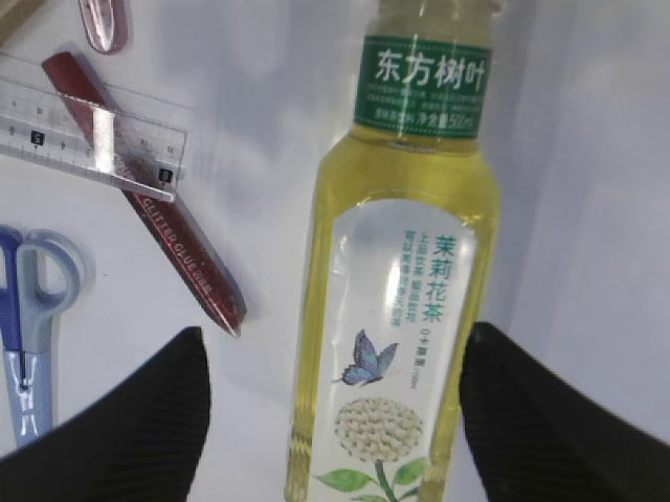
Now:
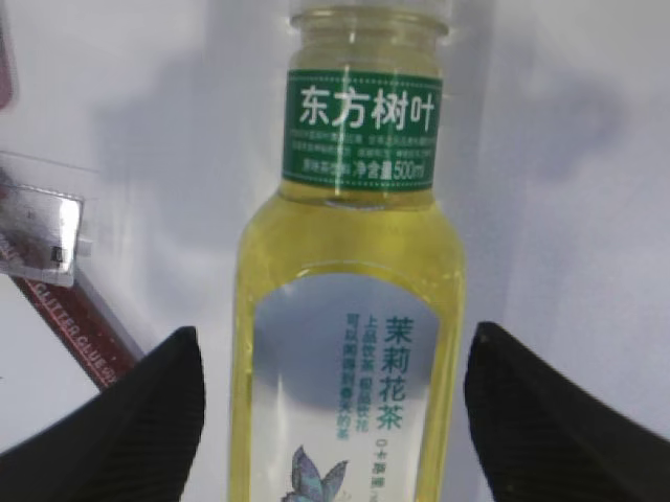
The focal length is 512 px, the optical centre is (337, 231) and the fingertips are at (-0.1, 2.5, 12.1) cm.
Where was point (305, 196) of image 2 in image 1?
[374, 138]
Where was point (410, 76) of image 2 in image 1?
[467, 46]
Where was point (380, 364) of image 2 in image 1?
[428, 271]
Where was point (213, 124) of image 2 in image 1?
[293, 74]
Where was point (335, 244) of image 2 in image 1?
[396, 177]
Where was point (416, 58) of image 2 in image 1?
[472, 30]
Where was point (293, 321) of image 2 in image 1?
[362, 234]
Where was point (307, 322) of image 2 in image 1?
[373, 235]
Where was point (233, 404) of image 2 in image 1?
[308, 291]
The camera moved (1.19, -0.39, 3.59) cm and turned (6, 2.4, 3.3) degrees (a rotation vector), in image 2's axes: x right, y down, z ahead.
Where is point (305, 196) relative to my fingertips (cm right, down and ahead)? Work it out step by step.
In image 1: (374, 138)
Lens distortion: small
Without the rotation = (374, 138) rotated by (-6, -2.4, -3.3) degrees = (348, 191)
Parallax in x = 348 - 305 = 43 px
Pixels from centre = 348 - 337 = 11 px
Depth = (focal length * move right - pixels from centre * move ahead) / parallax = (512 * 1.19 - 11 * 3.59) / 43 = (609.28 - 39.49) / 43 = 569.79 / 43 = 13.3 cm
Right of the camera = (x - centre x) * depth / focal length = (305 - 337) * 13.3 / 512 = -0.8 cm
Down from the camera = (y - centre y) * depth / focal length = (196 - 231) * 13.3 / 512 = -0.9 cm
From the fingertips = (right, down, depth) - fingertips = (-0.8, -0.9, 13.3) - (-0.1, 2.5, 12.1) = (-0.7, -3.4, 1.2) cm
Would the fingertips close on that exact spot? no
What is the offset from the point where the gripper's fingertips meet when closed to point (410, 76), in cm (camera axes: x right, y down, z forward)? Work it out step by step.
In image 1: (467, 46)
Lens distortion: small
Without the rotation = (467, 46) rotated by (-6, -2.4, -3.3) degrees = (432, 100)
Parallax in y = 100 - 76 = 24 px
Pixels from centre = 100 - 231 = -131 px
Depth = (focal length * move down - pixels from centre * move ahead) / parallax = (512 * (-0.39) - (-131) * 3.59) / 24 = (-199.68 - (-470.29)) / 24 = 270.61 / 24 = 11.3 cm
Right of the camera = (x - centre x) * depth / focal length = (410 - 337) * 11.3 / 512 = 1.6 cm
Down from the camera = (y - centre y) * depth / focal length = (76 - 231) * 11.3 / 512 = -3.4 cm
From the fingertips = (right, down, depth) - fingertips = (1.6, -3.4, 11.3) - (-0.1, 2.5, 12.1) = (1.7, -5.9, -0.8) cm
Would the fingertips close on that exact spot? no
